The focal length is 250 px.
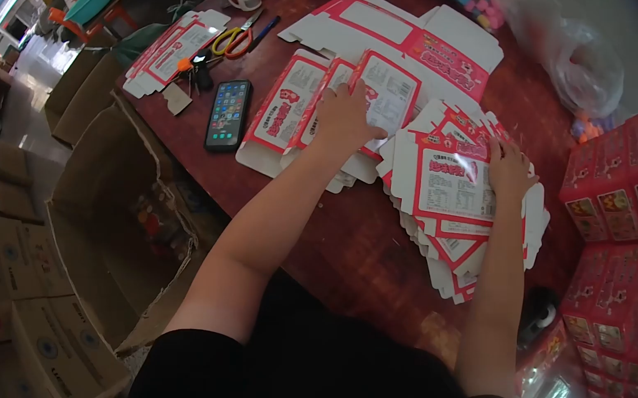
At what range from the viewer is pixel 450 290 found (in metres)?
0.393

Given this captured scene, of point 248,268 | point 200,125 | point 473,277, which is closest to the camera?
point 248,268

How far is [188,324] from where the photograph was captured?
7.77 inches

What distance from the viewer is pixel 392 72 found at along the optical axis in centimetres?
42.8

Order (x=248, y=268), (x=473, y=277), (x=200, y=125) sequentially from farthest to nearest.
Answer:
(x=200, y=125)
(x=473, y=277)
(x=248, y=268)

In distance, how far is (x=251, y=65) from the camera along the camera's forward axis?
1.675 feet

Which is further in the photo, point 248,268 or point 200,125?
point 200,125

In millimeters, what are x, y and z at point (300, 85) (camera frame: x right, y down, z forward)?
(-35, -218, 448)

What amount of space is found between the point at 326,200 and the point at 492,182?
0.305m

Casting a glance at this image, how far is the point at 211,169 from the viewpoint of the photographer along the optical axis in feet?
1.508

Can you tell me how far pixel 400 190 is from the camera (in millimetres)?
398

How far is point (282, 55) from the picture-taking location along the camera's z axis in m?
0.511

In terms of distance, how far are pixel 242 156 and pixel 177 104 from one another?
0.245 metres

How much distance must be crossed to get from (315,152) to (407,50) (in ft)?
1.264

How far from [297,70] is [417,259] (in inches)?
16.52

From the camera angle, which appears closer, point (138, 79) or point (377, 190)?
point (377, 190)

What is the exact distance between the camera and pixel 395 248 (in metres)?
0.428

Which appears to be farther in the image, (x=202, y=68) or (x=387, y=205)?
(x=202, y=68)

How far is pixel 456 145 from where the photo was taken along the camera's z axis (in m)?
0.394

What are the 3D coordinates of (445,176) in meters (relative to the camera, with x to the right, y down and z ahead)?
(0.213, -0.040, 0.390)

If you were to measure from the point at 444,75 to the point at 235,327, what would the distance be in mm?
609

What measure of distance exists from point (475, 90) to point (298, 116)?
41.8 cm

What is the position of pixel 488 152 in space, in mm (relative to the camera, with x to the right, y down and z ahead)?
(313, -89, 387)
